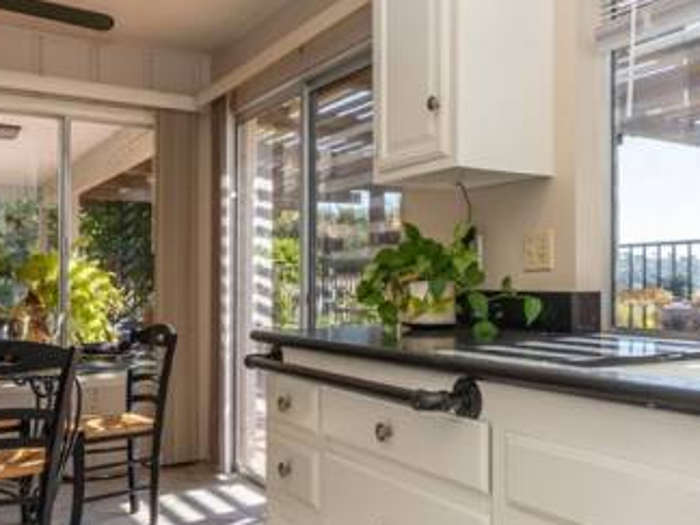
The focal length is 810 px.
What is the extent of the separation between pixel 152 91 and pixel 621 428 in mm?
4273

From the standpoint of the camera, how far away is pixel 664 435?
42.6 inches

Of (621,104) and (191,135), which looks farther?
(191,135)

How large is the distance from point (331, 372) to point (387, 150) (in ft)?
2.62

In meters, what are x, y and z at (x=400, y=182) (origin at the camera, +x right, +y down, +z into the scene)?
(0.17, -0.24, 2.48)

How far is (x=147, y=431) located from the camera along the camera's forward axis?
3.79 metres

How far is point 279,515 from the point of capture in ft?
7.46

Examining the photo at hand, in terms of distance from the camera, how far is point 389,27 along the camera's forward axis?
2406mm

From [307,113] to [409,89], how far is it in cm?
167

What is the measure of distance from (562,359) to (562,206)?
2.98 ft

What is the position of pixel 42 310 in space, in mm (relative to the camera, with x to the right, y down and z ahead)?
(-1375, 225, 3893)

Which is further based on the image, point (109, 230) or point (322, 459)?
point (109, 230)

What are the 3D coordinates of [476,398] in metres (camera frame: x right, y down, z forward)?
(0.24, 0.25, 1.45)

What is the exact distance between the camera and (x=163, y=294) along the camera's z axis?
4925 millimetres

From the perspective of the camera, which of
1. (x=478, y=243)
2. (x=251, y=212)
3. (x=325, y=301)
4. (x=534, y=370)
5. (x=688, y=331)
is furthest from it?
(x=251, y=212)

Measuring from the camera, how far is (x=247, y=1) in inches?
163

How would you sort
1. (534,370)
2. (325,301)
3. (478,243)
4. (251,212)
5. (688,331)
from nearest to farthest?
(534,370) < (688,331) < (478,243) < (325,301) < (251,212)

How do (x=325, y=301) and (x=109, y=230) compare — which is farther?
(x=109, y=230)

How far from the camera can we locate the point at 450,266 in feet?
7.47

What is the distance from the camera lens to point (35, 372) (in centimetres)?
294

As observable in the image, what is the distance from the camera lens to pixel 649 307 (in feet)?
6.78

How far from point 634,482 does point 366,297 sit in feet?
4.32

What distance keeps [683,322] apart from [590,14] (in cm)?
91
